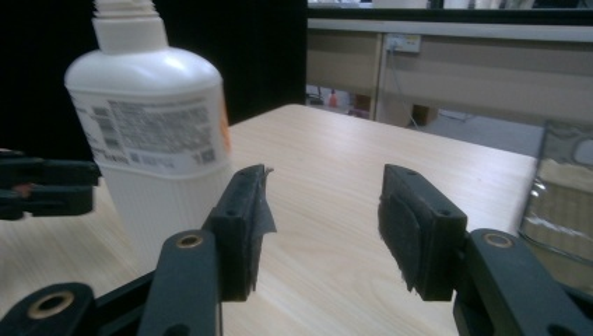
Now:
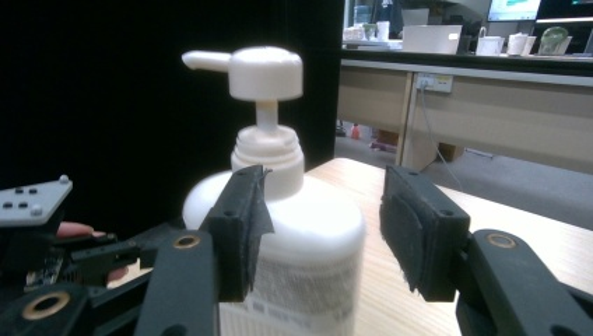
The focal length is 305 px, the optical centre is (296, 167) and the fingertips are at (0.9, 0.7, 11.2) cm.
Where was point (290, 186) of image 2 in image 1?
[147, 42]
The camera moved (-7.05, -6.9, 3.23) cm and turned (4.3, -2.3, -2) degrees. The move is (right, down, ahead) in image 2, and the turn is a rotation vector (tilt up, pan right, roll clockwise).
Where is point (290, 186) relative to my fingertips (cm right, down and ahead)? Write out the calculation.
In image 1: (147, 42)
Lens distortion: small
With the camera's turn undone = (147, 42) rotated by (-4.3, 2.3, 2) degrees = (170, 65)
Disparity in y = 65 - 186 = -121 px
Pixels from centre = 65 - 167 = -102 px
Depth = (focal length · move down - pixels from centre · move ahead) / disparity = (305 · (-6.9) - (-102) · 3.23) / (-121) = (-2104.5 - (-329.46)) / (-121) = -1775.04 / (-121) = 14.7 cm
Right of the camera = (x - centre x) · depth / focal length = (290 - 296) · 14.7 / 305 = -0.3 cm
Down from the camera = (y - centre y) · depth / focal length = (186 - 167) · 14.7 / 305 = 0.9 cm
Offset = (right, down, depth) - fingertips = (-0.3, 0.9, 14.7) - (0.9, 0.7, 11.2) = (-1.2, 0.2, 3.5) cm
Would closing now pinch that exact spot? no
